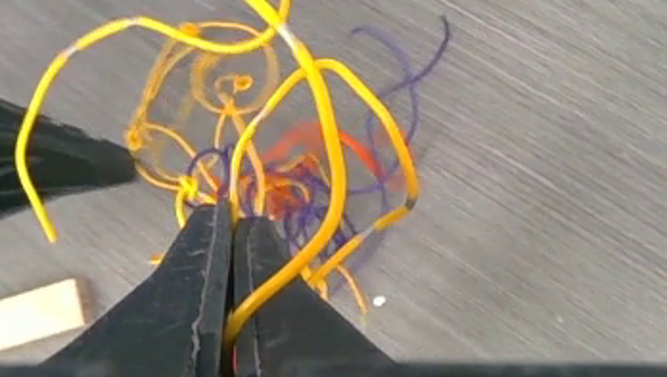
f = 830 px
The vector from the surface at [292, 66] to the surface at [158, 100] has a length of 7.5 centimetres.
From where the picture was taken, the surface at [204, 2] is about 44.3 centimetres away.
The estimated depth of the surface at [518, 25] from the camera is 41.6 centimetres.
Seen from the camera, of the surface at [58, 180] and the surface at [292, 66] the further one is the surface at [292, 66].
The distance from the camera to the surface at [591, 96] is 40.6 centimetres.
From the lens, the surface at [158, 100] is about 43.9 centimetres away.
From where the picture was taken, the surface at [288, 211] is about 41.8 centimetres away.
